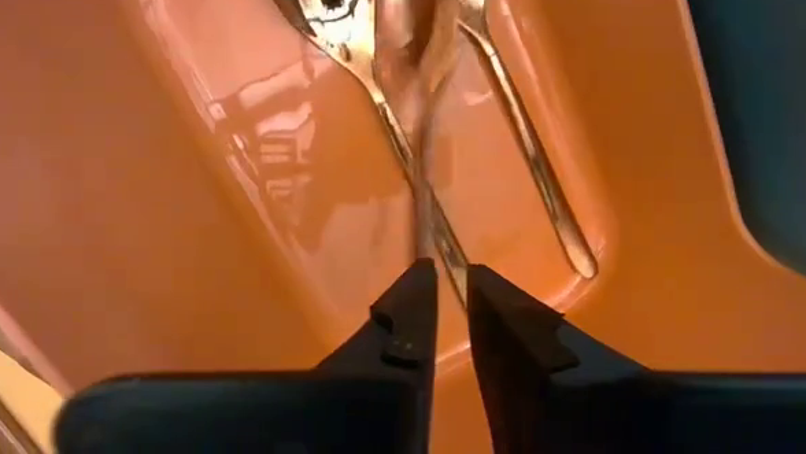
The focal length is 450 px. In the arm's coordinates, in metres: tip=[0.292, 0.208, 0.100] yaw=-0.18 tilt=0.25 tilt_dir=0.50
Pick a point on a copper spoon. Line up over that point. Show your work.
Copper spoon: at (385, 111)
Spot straight below the gripper: (394, 210)
Offset right in the picture ≈ -0.003 m
Offset up in the picture ≈ 0.046 m
Picture right, in the arm's axes = (cos(yaw), sin(yaw)) = (cos(-0.18), sin(-0.18)) = (0.984, -0.179)
Picture up, in the arm's axes = (-sin(yaw), cos(yaw)) = (0.179, 0.984)
Move = offset right × picture right + offset up × picture up = -0.003 × (0.984, -0.179) + 0.046 × (0.179, 0.984) = (0.005, 0.046) m
New position = tip + move = (0.292, 0.208) + (0.005, 0.046) = (0.297, 0.254) m
Distance to move = √(0.005² + 0.046²) = 0.046 m
Lined up before moving (within 0.02 m)? 0.046 ≥ 0.02, so no
